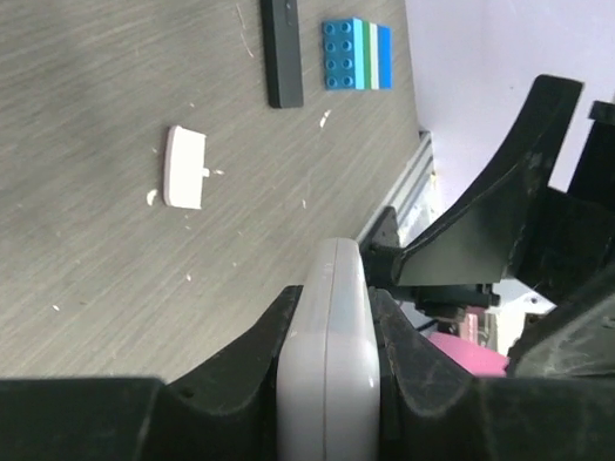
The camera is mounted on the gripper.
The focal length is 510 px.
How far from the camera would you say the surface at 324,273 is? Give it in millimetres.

122 millimetres

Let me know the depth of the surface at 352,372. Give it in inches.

3.0 inches

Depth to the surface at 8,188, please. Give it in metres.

0.234 metres

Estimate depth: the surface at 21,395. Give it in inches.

1.4 inches

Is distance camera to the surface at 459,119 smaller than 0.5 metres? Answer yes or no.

no

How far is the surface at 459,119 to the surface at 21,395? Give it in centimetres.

79.5 centimetres

